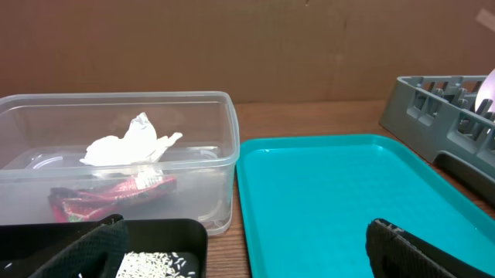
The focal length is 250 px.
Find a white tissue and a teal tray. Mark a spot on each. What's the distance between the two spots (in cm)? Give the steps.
White tissue: pixel (138, 149), depth ~ 34.3 cm
Teal tray: pixel (323, 184), depth ~ 37.3 cm
Gap across the image ~ 26.8 cm
Depth gap = 37.3 - 34.3 = 3.0 cm
Distance = sqrt(gap across the image**2 + depth gap**2) = sqrt(26.8**2 + 3.0**2) = 27.0 cm
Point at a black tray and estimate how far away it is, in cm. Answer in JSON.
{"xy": [167, 235], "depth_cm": 25.4}
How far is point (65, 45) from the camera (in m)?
0.522
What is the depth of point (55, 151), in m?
0.396
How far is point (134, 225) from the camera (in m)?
0.246
